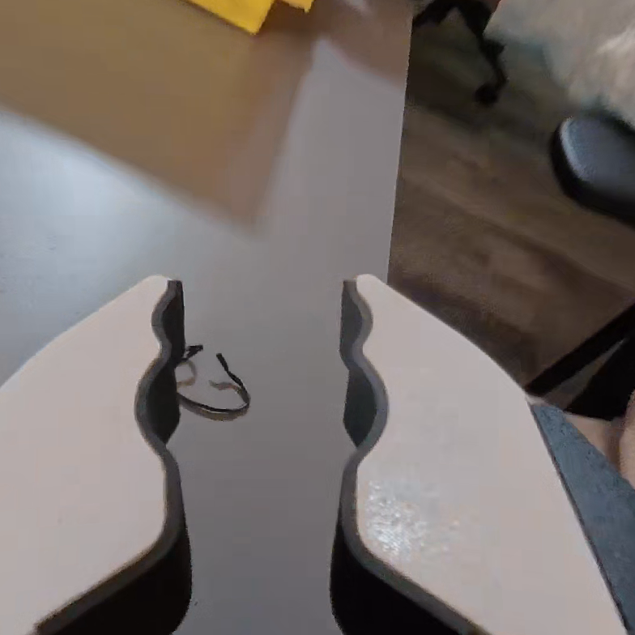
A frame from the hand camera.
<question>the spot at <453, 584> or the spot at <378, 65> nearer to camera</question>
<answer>spot at <453, 584></answer>
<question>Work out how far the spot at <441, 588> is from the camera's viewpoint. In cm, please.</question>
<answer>6.8</answer>
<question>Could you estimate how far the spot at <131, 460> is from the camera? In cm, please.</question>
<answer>8.1</answer>
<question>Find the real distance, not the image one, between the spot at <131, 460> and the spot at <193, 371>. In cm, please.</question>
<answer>12.1</answer>
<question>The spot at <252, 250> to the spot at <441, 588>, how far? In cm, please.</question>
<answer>18.8</answer>
